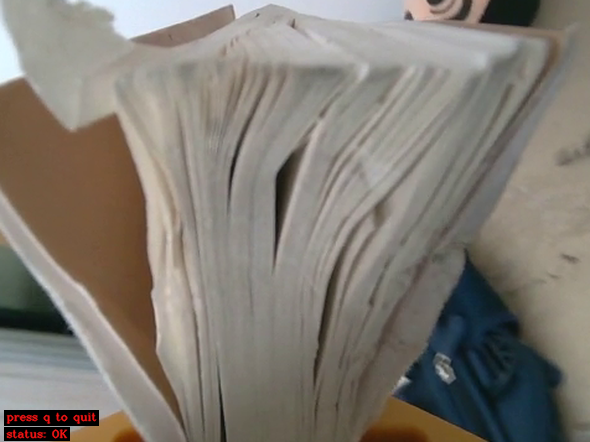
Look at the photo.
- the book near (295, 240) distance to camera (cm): 5.4
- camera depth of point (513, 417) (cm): 30.6
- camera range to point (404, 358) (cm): 6.4
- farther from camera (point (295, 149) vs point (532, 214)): point (532, 214)
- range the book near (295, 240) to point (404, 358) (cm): 2.3
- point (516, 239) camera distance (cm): 37.6
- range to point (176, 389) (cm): 5.6
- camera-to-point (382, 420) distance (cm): 7.2
